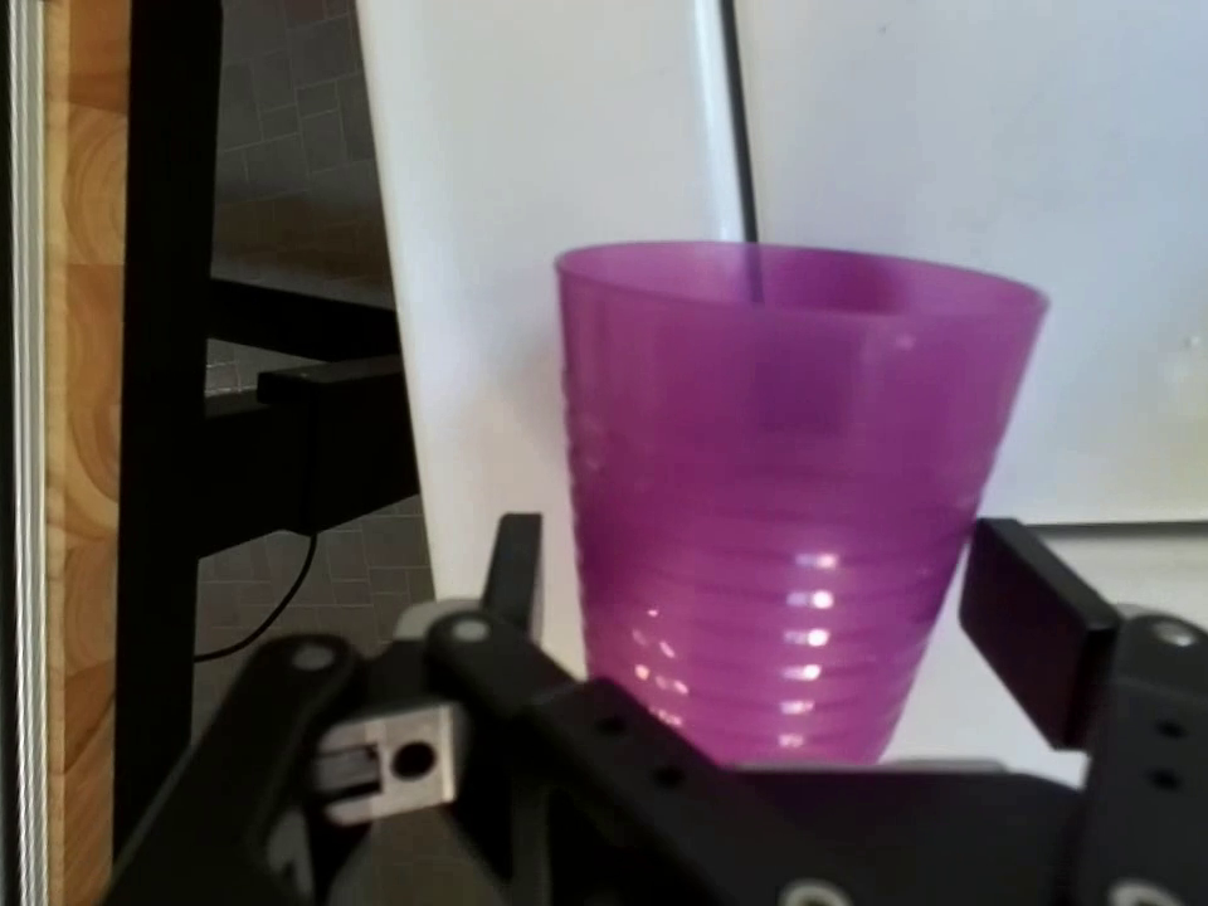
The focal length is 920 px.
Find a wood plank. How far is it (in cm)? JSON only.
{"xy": [73, 52], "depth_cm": 35.1}
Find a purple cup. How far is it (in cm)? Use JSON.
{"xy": [794, 375], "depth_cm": 12.4}
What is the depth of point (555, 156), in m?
0.199
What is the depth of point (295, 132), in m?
1.240
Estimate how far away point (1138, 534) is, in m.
0.169
